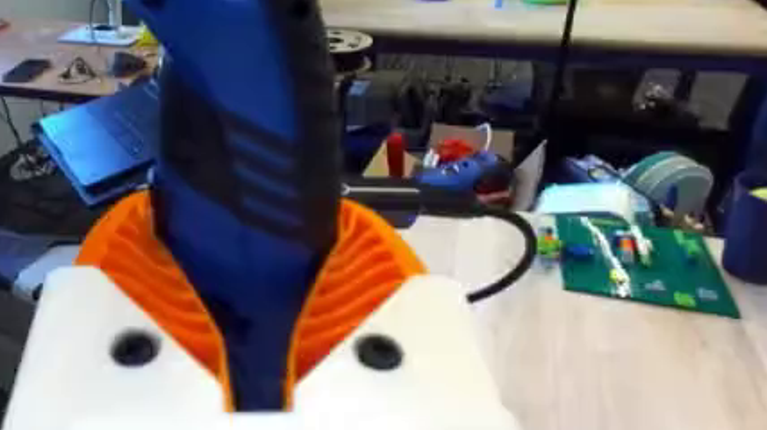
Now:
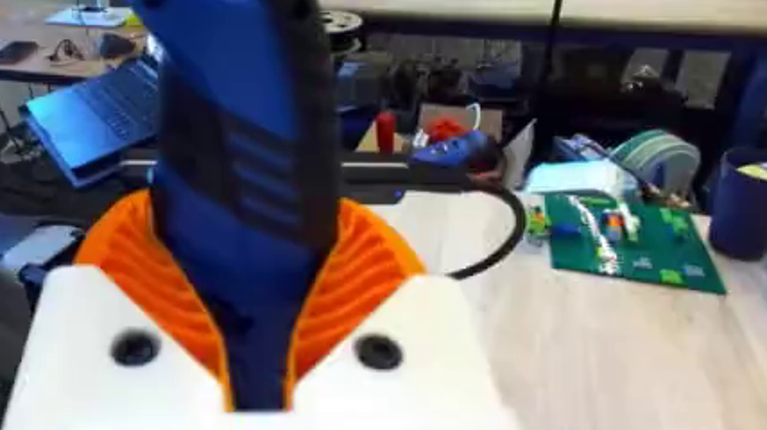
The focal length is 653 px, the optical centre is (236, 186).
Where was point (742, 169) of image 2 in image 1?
[756, 192]
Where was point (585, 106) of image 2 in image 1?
[596, 127]
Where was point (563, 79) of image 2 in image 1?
[574, 100]
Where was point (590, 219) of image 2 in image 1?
[602, 241]
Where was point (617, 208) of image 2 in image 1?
[629, 230]
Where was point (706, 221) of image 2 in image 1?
[720, 243]
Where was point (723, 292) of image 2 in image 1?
[737, 316]
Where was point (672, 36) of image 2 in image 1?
[684, 57]
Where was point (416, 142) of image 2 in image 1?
[426, 162]
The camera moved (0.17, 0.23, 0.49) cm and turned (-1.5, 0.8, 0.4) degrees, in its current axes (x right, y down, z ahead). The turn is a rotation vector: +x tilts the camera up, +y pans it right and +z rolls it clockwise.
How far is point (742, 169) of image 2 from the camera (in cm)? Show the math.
In image 1: (756, 192)
Lens distortion: small
With the camera's turn undone = (756, 192) rotated by (1.5, -0.8, -0.4) degrees = (741, 171)
Shift in y = 171 - 169 = 2 px, too small to triangulate
Depth ≈ 68.5 cm
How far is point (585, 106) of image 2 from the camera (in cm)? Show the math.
In image 1: (596, 127)
Lens distortion: small
With the camera's turn undone = (596, 127) rotated by (1.5, -0.8, -0.4) degrees = (585, 108)
Shift in y = 108 - 106 = 2 px, too small to triangulate
Depth ≈ 233.0 cm
